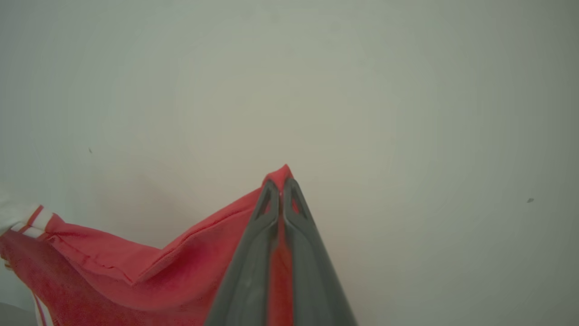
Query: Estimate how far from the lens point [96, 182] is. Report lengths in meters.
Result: 0.366 meters.
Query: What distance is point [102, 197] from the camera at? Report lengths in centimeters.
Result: Its depth is about 37.1 centimeters.
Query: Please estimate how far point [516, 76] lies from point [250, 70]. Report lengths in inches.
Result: Looks like 10.7 inches.
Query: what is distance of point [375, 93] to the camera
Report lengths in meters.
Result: Around 0.235 meters.
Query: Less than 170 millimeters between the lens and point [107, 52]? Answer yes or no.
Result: No
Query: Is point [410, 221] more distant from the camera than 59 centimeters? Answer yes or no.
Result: No
